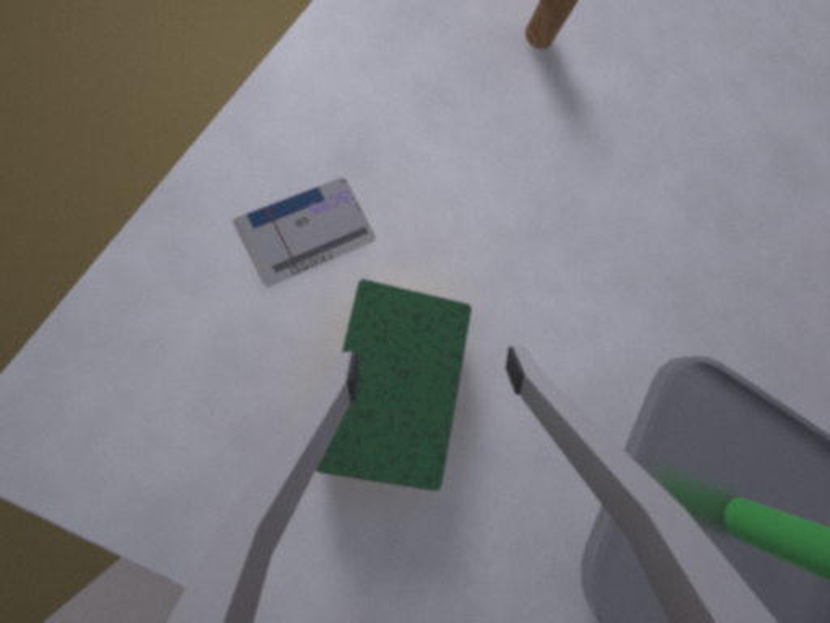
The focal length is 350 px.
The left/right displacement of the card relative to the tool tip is 84 mm to the left.
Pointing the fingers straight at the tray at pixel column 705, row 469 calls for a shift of 221 mm to the right and 142 mm down.
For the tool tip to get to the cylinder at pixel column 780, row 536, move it 237 mm to the right, 144 mm down and 16 mm back.
